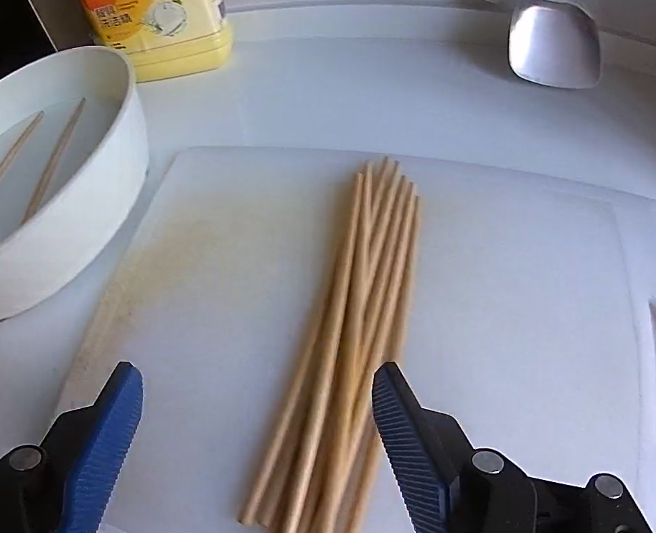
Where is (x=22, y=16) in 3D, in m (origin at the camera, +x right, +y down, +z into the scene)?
(-0.320, -0.281, 0.339)

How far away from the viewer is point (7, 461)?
0.203 ft

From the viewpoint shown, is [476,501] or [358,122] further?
[358,122]

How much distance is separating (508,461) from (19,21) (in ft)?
1.82

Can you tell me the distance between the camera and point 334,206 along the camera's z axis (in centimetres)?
28.3

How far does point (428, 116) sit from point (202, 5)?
231mm

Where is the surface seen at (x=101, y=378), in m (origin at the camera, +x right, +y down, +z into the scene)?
(-0.132, 0.067, 0.230)

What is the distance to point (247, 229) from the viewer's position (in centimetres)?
28.0

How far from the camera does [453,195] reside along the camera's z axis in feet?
0.92

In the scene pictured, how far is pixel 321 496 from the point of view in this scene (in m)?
0.18

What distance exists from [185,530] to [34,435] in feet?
0.41

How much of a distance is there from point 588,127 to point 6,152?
55.9 cm

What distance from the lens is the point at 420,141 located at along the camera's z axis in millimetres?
326

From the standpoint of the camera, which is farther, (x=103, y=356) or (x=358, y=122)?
(x=358, y=122)

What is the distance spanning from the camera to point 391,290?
23.8 cm

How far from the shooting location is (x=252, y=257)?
0.877 ft

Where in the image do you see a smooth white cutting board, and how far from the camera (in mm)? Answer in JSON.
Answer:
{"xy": [542, 284], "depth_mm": 241}

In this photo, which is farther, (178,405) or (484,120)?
(484,120)
